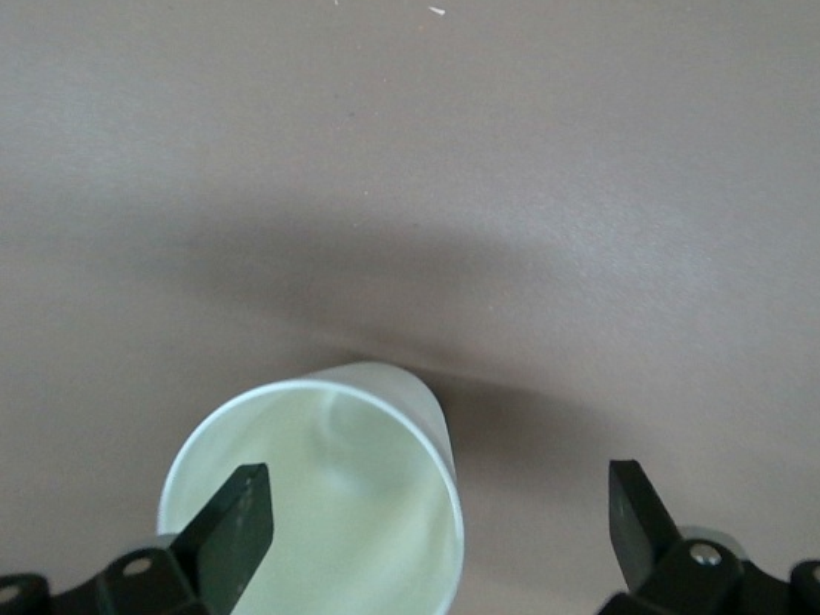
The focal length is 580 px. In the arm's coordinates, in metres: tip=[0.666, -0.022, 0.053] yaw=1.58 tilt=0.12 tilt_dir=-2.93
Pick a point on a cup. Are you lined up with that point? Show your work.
Cup: pixel (350, 437)
Spot straight below the gripper: (445, 447)
Offset right in the picture ≈ -0.039 m
Offset up in the picture ≈ -0.007 m
Picture right, in the arm's axes = (cos(yaw), sin(yaw)) = (cos(1.58), sin(1.58)) = (-0.009, 1.000)
Picture up, in the arm's axes = (-sin(yaw), cos(yaw)) = (-1.000, -0.009)
Move = offset right × picture right + offset up × picture up = -0.039 × (-0.009, 1.000) + (-0.007) × (-1.000, -0.009) = (0.007, -0.039) m
Target = tip + move = (0.666, -0.022) + (0.007, -0.039) = (0.673, -0.061) m
Length of the move = √(0.007² + (-0.039)²) = 0.040 m
Lined up (within 0.02 m)? 0.040 ≥ 0.02, so no
